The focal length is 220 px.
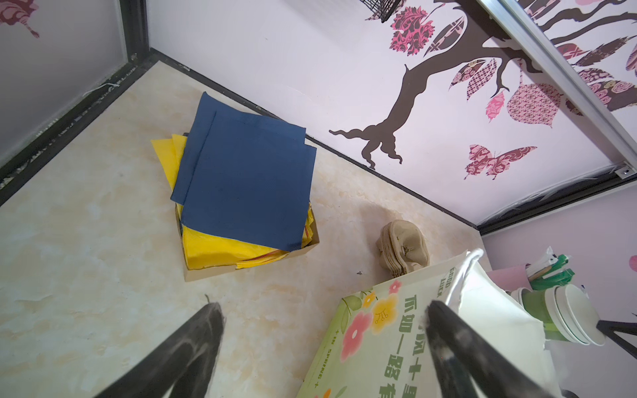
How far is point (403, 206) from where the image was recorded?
67.7cm

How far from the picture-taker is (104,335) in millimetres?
259

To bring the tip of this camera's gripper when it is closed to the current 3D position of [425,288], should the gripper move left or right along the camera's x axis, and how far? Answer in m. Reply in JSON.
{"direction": "right", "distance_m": 0.124}

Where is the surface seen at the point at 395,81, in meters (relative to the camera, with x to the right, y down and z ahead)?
(0.172, -0.236, 0.517)

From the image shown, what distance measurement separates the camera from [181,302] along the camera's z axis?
30.8cm

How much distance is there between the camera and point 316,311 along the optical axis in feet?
1.300

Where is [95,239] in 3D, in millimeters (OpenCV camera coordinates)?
(-299, 61, 293)

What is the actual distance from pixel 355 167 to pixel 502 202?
1.972 feet

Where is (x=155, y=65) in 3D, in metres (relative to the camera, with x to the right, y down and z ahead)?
(-0.351, -0.244, 0.466)

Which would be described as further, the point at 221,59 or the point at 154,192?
the point at 221,59

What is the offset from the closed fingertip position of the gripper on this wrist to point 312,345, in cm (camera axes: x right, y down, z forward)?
(-1.5, 19.1, 27.3)

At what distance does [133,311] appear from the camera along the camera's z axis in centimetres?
28.0

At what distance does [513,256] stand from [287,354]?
0.859 metres

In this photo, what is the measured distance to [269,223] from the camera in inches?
14.90

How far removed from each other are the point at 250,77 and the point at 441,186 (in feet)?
2.211

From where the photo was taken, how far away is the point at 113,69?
0.456 meters

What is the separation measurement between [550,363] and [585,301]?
276 mm

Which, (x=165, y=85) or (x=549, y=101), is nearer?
(x=165, y=85)

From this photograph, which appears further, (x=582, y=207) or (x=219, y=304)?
(x=582, y=207)

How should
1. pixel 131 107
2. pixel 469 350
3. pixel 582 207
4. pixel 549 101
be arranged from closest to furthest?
pixel 469 350 < pixel 131 107 < pixel 549 101 < pixel 582 207

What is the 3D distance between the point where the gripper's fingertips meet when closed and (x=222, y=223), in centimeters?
29.0

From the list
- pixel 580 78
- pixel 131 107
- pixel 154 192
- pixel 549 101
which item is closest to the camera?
pixel 154 192

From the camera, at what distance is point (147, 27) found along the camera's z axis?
45.4 cm

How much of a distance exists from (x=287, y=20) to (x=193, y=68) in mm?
252

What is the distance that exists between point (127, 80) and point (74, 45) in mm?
80

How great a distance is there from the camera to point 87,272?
0.902 ft

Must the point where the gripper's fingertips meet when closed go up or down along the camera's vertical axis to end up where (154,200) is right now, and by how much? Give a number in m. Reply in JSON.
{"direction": "up", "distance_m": 0.035}
